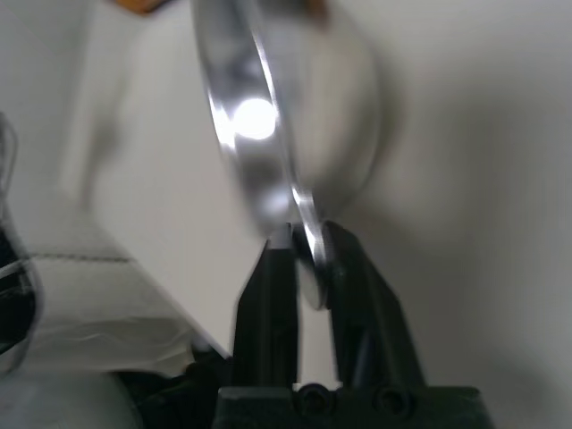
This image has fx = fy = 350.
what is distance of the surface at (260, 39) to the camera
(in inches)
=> 4.1
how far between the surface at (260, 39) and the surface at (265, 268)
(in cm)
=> 6.8
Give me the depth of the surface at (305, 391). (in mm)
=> 61
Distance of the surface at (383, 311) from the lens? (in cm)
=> 7.4
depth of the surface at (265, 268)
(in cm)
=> 8.6
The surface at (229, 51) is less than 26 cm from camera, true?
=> yes
